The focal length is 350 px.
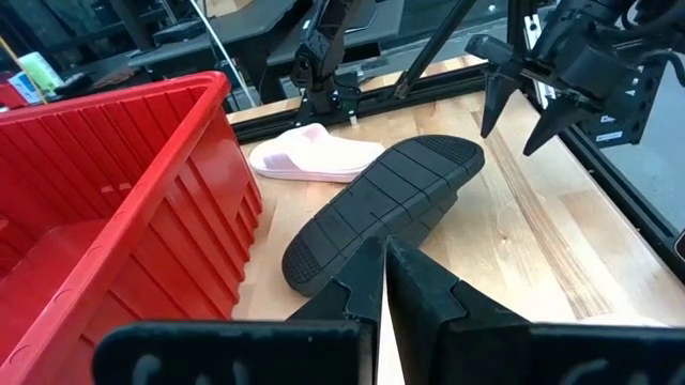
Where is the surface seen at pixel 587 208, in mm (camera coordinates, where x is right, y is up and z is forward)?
(276, -14, 391)

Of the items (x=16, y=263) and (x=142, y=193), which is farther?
(x=16, y=263)

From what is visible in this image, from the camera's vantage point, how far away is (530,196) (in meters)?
0.424

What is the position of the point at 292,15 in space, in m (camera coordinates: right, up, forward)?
(-0.165, 0.564, 1.073)

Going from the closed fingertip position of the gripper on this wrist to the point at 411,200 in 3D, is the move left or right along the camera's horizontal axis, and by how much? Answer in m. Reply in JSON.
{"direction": "right", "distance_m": 0.060}

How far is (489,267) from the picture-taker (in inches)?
14.32

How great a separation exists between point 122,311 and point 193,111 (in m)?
0.214

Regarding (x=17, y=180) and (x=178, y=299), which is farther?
(x=17, y=180)

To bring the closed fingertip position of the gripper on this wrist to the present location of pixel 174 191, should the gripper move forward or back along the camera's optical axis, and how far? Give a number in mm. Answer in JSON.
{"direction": "forward", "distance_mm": 203}

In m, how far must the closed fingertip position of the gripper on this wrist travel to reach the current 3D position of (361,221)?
0.272

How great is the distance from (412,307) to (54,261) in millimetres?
684

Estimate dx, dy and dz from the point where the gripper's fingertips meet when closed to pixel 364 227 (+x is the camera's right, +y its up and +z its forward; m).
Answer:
(0.010, -0.014, 0.264)

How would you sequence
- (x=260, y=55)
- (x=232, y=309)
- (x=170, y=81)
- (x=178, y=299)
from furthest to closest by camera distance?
1. (x=260, y=55)
2. (x=170, y=81)
3. (x=232, y=309)
4. (x=178, y=299)

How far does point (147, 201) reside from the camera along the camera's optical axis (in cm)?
25.5

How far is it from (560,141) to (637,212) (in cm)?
15.7

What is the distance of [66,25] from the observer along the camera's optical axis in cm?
315.7

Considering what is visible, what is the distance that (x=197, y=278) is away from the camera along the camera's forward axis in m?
0.333

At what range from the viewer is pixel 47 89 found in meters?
2.055

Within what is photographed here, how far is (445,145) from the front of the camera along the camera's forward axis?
0.408m

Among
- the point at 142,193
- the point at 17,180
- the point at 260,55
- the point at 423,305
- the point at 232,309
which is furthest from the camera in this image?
the point at 260,55

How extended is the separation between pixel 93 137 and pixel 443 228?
1.684 feet

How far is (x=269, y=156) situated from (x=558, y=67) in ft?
1.357

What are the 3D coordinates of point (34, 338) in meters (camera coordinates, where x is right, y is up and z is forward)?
(-0.153, -0.070, 0.169)

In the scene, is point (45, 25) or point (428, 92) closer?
point (428, 92)

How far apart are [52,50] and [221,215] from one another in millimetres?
3943

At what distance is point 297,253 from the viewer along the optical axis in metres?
0.401

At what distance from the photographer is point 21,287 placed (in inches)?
20.29
